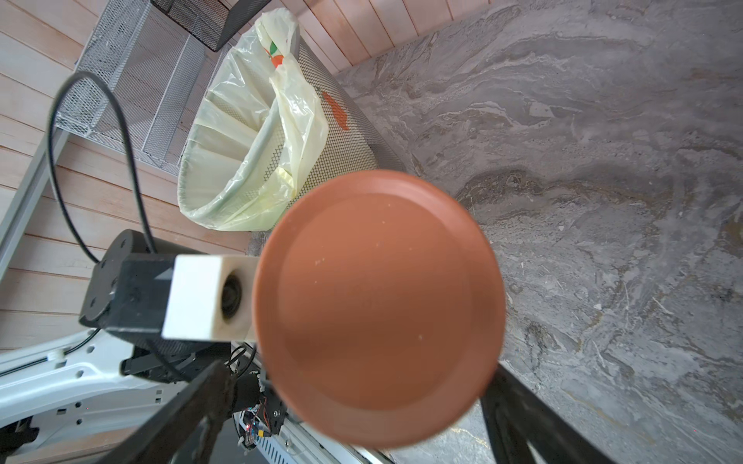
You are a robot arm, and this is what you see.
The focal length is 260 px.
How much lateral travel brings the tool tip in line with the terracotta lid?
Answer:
right: 1.3 centimeters
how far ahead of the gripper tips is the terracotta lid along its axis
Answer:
0.7 centimeters
